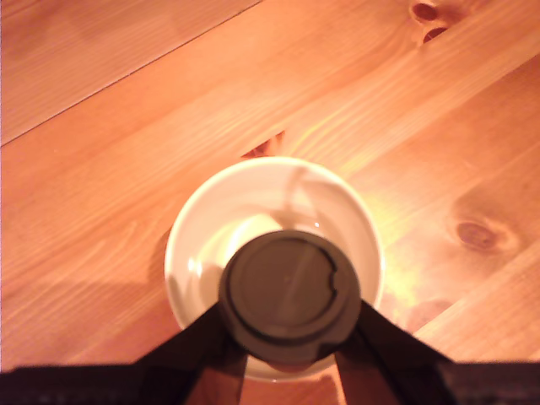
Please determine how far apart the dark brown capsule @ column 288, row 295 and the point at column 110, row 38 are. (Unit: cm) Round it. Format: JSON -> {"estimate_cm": 23}
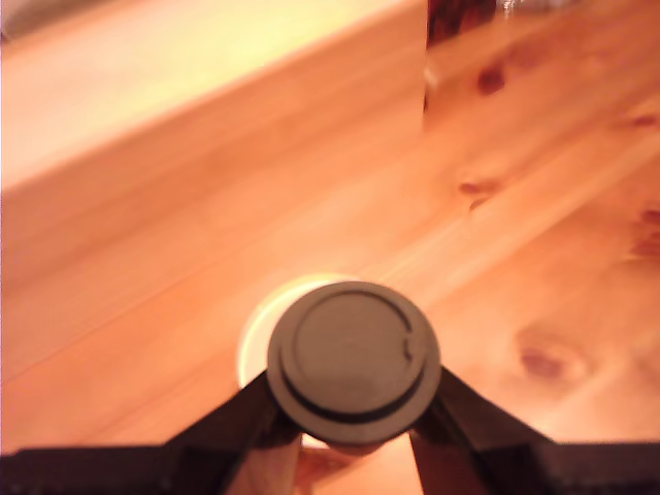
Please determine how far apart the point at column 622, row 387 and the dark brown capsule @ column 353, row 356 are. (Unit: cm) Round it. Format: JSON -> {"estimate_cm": 25}
